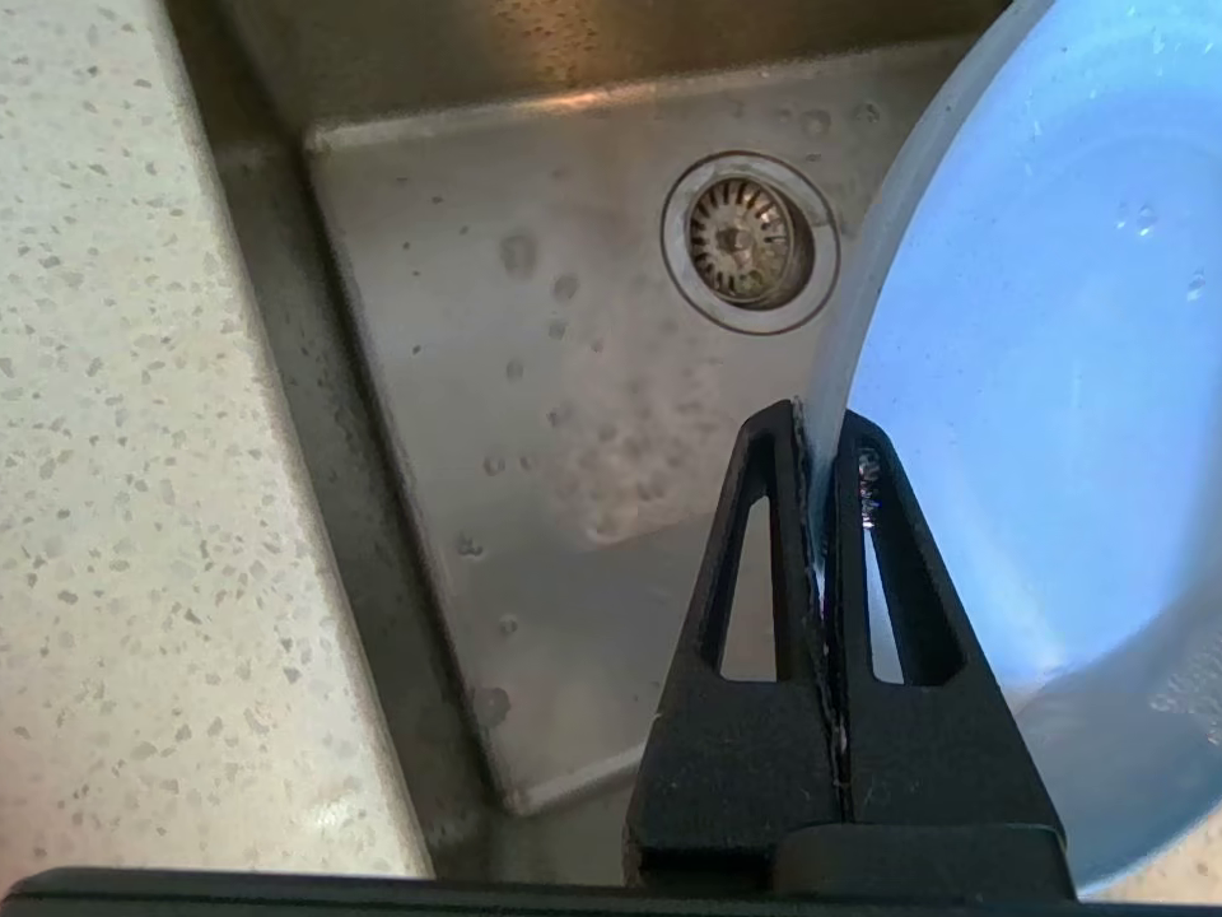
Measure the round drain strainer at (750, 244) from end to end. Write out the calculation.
Physical size ≈ 11.3 cm
Endpoints: (750, 154), (750, 333)
Apparent size = 333 - 154 = 179 px
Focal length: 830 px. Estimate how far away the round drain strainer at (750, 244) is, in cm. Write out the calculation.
Distance from the camera = focal length × physical size / apparent size = 830 × 11.3 / 179 = 52.4 cm
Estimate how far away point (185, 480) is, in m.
0.209
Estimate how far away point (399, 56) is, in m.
0.405
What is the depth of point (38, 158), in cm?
21.0
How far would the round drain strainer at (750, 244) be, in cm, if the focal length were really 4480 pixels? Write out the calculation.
Distance from the camera = focal length × physical size / apparent size = 4480 × 11.3 / 179 = 282.8 cm
